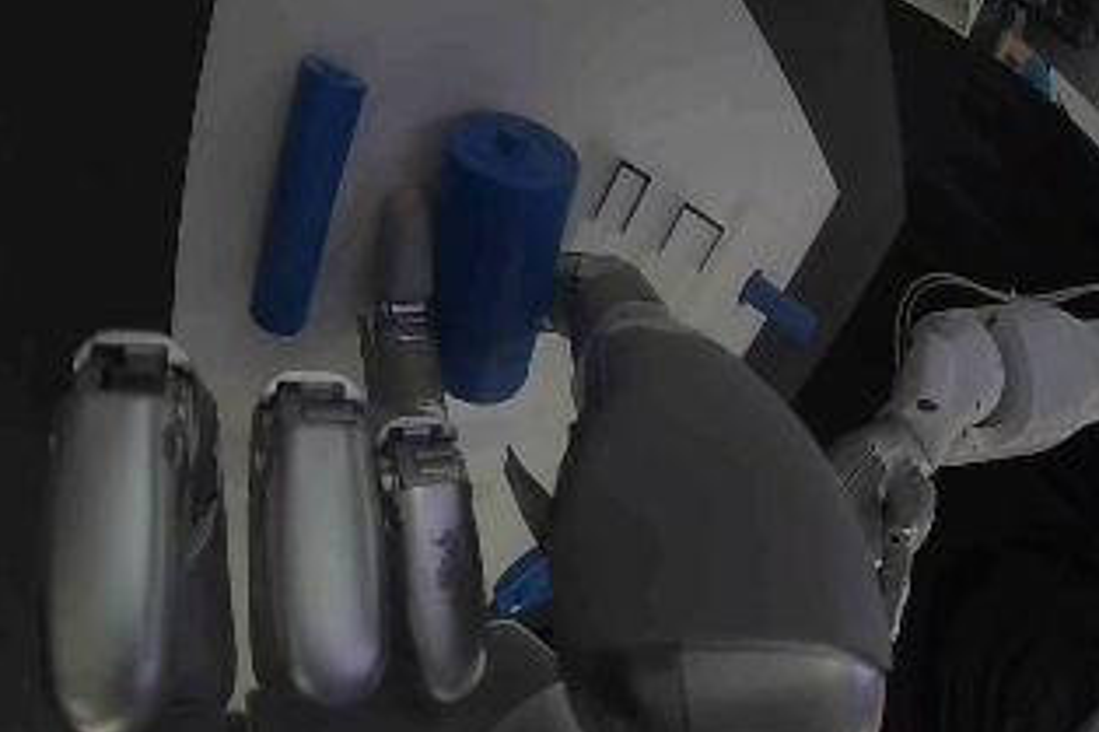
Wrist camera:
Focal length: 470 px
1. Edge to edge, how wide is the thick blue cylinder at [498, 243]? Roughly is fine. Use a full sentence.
The thick blue cylinder at [498, 243] measures 3cm across.
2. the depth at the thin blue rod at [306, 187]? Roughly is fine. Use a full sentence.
The thin blue rod at [306, 187] sits 9cm from the camera.
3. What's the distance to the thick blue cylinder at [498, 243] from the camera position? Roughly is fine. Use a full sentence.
The estimated depth of the thick blue cylinder at [498, 243] from the camera is 10cm.
